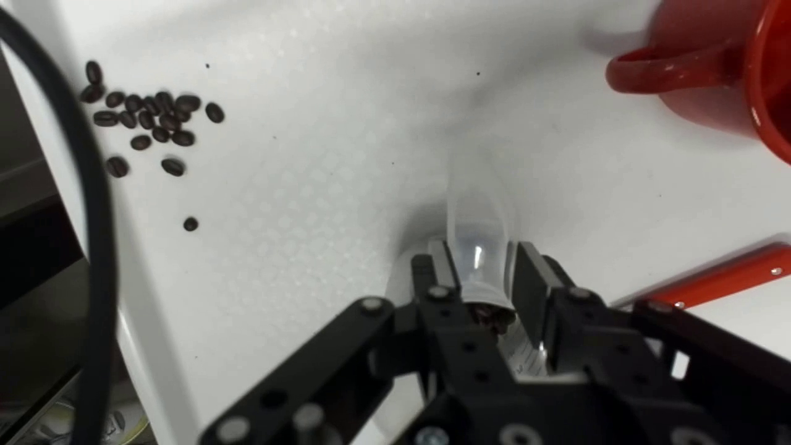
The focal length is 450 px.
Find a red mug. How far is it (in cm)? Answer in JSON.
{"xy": [712, 62], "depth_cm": 15.9}
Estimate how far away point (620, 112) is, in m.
0.238
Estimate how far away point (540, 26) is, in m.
0.224
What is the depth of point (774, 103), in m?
0.213
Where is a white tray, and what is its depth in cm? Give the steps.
Location: (342, 79)
Edge pixels: (117, 215), (642, 37)
Size in pixels = sqrt((642 - 117)**2 + (215 - 37)**2) = 554 px
True size ~ 30.2 cm
Depth = focal length * true size / size in pixels = 450 * 30.2 / 554 = 24.5 cm
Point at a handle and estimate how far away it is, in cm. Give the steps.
Location: (762, 266)
Edge pixels: (717, 266), (726, 295)
Size in pixels = sqrt((726 - 717)**2 + (295 - 266)**2) = 30 px
True size ~ 1.7 cm
Depth = focal length * true size / size in pixels = 450 * 1.7 / 30 = 25.5 cm
